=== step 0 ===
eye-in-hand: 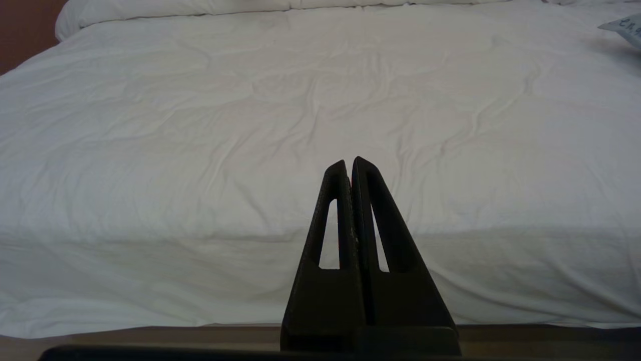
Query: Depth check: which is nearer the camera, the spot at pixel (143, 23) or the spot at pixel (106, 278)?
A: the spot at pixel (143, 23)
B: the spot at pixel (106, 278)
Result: B: the spot at pixel (106, 278)
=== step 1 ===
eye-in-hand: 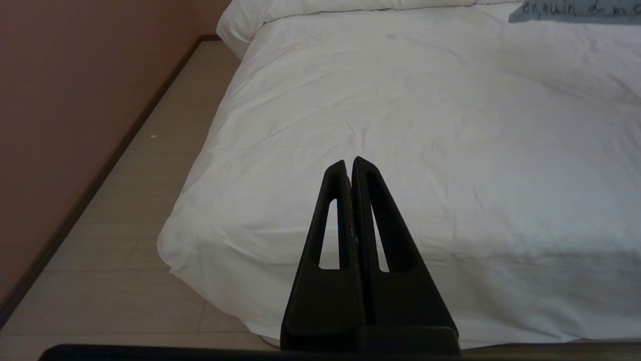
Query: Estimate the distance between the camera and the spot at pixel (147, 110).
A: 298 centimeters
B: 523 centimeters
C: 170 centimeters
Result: C: 170 centimeters
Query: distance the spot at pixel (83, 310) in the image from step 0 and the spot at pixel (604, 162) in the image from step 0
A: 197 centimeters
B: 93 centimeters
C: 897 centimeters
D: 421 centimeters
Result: B: 93 centimeters
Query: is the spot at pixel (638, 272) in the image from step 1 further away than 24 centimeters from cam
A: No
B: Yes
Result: B: Yes
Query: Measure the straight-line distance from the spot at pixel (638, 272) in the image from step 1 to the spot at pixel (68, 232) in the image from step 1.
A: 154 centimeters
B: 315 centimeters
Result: A: 154 centimeters
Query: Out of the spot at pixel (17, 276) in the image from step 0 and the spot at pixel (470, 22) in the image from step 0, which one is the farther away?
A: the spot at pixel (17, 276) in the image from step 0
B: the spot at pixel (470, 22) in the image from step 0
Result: B: the spot at pixel (470, 22) in the image from step 0
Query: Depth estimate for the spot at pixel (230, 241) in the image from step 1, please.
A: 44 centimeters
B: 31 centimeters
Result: A: 44 centimeters
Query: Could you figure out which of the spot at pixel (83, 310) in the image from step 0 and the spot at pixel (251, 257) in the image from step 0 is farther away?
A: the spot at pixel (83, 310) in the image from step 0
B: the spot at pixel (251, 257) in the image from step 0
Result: A: the spot at pixel (83, 310) in the image from step 0
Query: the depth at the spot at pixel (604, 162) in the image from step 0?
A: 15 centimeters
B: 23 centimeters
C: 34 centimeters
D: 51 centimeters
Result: D: 51 centimeters
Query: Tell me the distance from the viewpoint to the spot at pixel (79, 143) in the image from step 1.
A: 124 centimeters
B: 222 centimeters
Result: A: 124 centimeters
